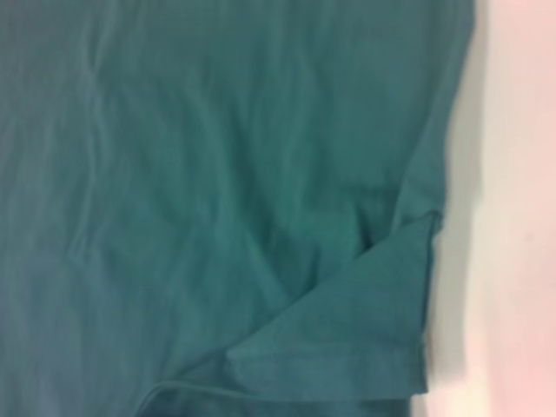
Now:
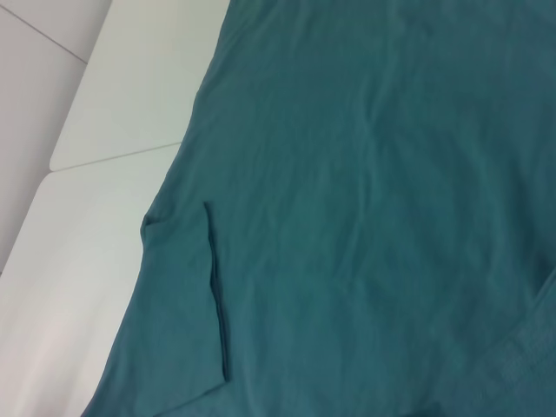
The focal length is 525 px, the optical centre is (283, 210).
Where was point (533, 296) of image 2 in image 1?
[255, 241]
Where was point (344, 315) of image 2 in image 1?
[81, 290]
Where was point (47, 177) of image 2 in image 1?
out of view
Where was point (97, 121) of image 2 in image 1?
out of view
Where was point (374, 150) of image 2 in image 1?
[101, 104]
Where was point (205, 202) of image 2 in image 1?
out of view
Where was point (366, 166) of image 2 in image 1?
[93, 122]
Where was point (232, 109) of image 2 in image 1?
out of view
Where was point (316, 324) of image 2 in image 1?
[52, 304]
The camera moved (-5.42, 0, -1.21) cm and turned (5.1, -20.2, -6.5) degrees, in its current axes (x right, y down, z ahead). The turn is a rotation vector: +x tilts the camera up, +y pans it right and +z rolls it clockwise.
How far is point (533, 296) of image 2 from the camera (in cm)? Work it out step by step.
In image 1: (255, 241)
Lens distortion: small
Without the rotation = (255, 241) rotated by (-5.1, 20.2, 6.5) degrees = (439, 298)
Parallax in x = 439 - 533 = -94 px
Pixels from centre = 439 - 283 = 156 px
Depth = (focal length · move right - pixels from centre · move ahead) / parallax = (525 · (-5.42) - 156 · (-1.21)) / (-94) = (-2845.5 - (-188.76)) / (-94) = -2656.74 / (-94) = 28.3 cm
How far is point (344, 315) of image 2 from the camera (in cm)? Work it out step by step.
In image 1: (81, 290)
Lens distortion: small
Without the rotation = (81, 290) rotated by (-5.1, 20.2, 6.5) degrees = (264, 319)
Parallax in x = 264 - 344 = -80 px
Pixels from centre = 264 - 283 = -19 px
Depth = (focal length · move right - pixels from centre · move ahead) / parallax = (525 · (-5.42) - (-19) · (-1.21)) / (-80) = (-2845.5 - 22.99) / (-80) = -2868.49 / (-80) = 35.9 cm
